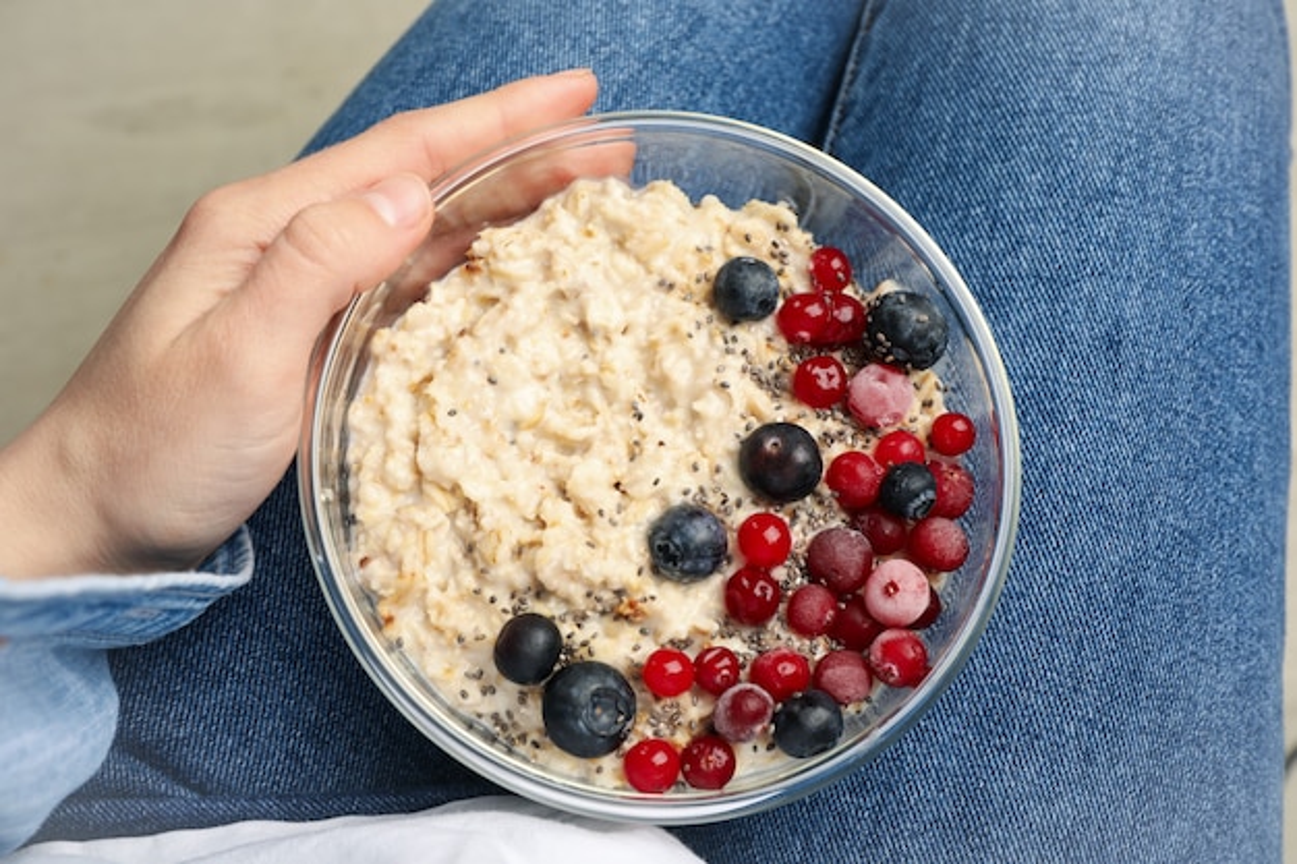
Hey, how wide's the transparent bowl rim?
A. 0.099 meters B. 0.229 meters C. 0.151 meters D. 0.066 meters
C

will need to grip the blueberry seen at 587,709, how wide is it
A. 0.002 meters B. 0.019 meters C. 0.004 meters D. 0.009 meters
B

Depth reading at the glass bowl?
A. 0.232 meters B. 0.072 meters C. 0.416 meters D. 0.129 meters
C

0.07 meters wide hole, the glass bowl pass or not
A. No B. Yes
A

